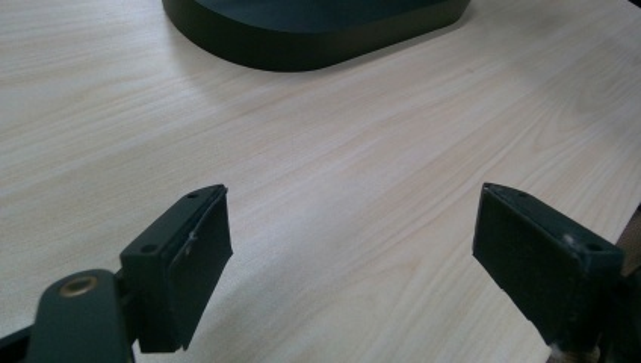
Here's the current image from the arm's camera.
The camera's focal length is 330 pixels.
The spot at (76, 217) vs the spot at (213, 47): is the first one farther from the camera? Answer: no
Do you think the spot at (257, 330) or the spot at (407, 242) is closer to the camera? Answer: the spot at (257, 330)
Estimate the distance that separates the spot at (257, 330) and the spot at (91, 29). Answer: 197 mm
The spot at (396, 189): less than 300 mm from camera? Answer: yes
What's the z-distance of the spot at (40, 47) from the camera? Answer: 178 mm
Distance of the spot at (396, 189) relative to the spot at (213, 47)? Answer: 140 mm
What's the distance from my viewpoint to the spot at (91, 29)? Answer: 193 mm
